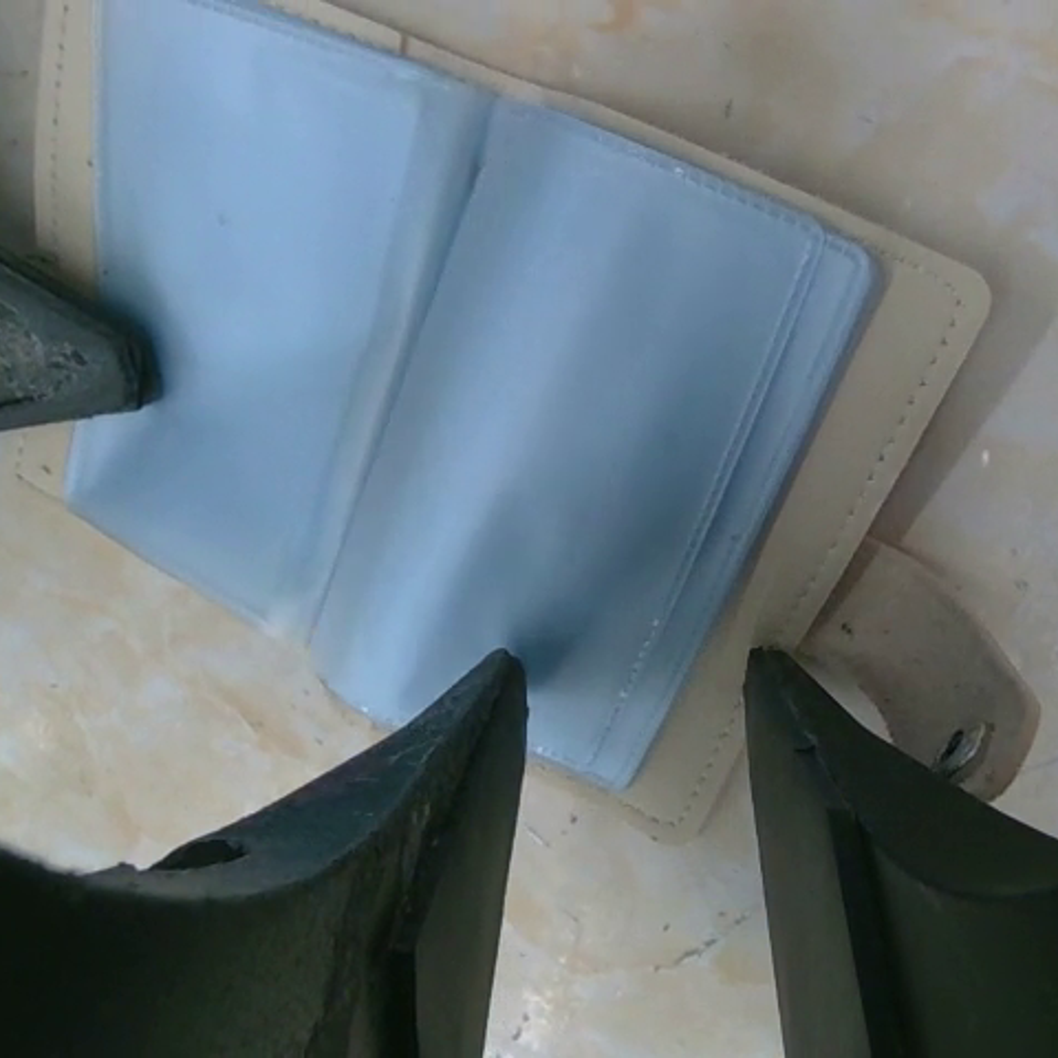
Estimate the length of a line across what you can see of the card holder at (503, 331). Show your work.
True size ≈ 10.0 cm
Edges: (291, 634), (508, 101)
Size in the image = √((508 − 291)² + (634 − 101)²) = 575 px
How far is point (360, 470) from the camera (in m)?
0.161
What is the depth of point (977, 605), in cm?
14.3
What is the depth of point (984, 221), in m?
0.133
